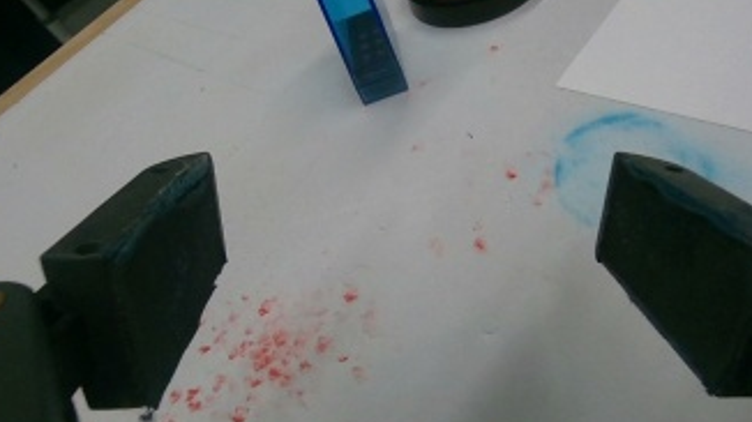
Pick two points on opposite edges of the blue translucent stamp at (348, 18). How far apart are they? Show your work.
Physical size ≈ 1.9 cm
Opposite edges: (330, 26), (377, 7)
Size in pixels = √((377 - 330)² + (26 - 7)²) = 51 px
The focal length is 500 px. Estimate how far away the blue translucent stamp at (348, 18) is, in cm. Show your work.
Depth = focal length × physical size / size in pixels = 500 × 1.9 / 51 = 18.6 cm
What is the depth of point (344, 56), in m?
0.201
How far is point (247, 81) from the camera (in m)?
0.267
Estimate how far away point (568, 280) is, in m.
0.144
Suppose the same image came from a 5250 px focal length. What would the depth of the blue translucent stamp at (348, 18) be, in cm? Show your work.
Depth = focal length × physical size / size in pixels = 5250 × 1.9 / 51 = 195.6 cm
